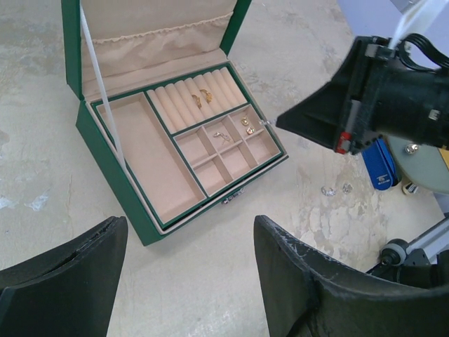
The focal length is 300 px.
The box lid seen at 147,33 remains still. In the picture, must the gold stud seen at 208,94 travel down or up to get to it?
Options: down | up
up
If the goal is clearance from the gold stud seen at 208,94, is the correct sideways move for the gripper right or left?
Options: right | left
left
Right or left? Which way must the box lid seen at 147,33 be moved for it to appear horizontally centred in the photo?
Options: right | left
right
